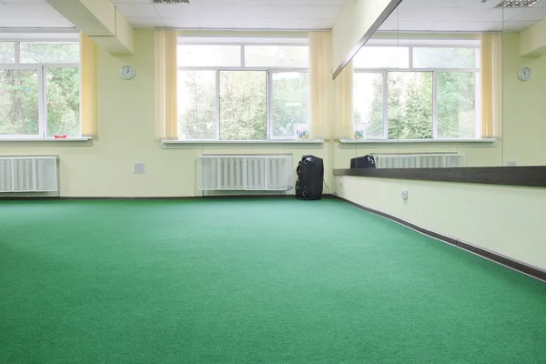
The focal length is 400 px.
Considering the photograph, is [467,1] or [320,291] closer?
[320,291]

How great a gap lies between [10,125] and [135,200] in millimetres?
2479

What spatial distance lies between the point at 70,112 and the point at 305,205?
4162mm

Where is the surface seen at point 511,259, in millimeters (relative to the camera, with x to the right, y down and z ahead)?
(1206, 393, 2014)

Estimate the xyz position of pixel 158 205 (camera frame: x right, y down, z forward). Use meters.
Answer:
(-1.57, 0.32, 5.47)

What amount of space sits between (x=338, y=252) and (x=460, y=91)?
1436 mm

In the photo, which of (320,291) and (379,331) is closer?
(379,331)

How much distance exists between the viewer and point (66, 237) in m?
2.92

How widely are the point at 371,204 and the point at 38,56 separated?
5790mm

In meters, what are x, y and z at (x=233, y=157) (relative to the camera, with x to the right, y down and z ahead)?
(-0.64, -0.39, 6.40)

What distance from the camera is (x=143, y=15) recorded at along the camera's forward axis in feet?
19.2

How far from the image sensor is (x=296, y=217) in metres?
4.05

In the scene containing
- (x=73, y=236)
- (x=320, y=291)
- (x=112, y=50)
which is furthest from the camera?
(x=112, y=50)

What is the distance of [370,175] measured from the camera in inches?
178

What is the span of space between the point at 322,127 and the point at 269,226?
11.0 feet

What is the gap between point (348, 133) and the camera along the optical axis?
589cm

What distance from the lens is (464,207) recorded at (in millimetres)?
2516

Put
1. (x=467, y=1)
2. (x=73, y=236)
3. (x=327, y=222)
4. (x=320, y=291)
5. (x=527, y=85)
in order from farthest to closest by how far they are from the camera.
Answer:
(x=327, y=222), (x=73, y=236), (x=467, y=1), (x=527, y=85), (x=320, y=291)

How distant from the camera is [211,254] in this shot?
236 cm

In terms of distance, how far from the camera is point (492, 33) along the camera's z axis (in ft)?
7.34

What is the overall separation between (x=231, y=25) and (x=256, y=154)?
205cm

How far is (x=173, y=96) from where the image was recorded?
638 cm

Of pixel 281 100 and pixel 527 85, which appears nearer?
pixel 527 85
